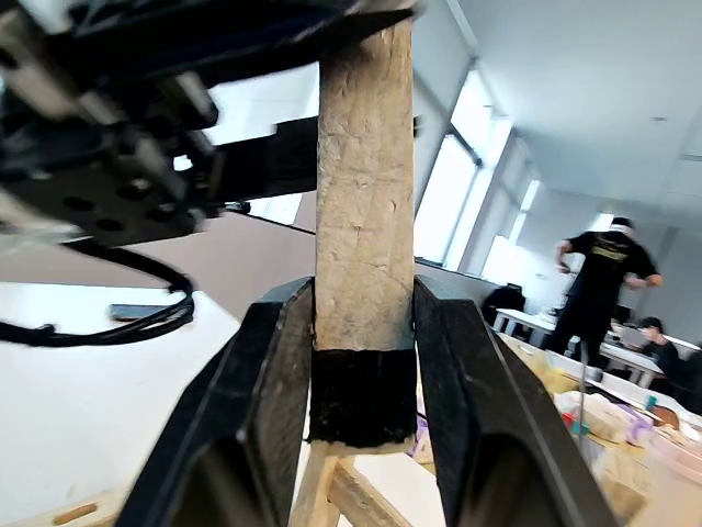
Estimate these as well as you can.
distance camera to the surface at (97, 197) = 10 cm
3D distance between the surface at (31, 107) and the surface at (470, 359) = 13 cm
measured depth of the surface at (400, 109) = 10 cm
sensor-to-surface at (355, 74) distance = 10 cm
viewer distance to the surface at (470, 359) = 6 cm
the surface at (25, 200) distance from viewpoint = 10 cm
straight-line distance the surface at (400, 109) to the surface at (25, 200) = 11 cm
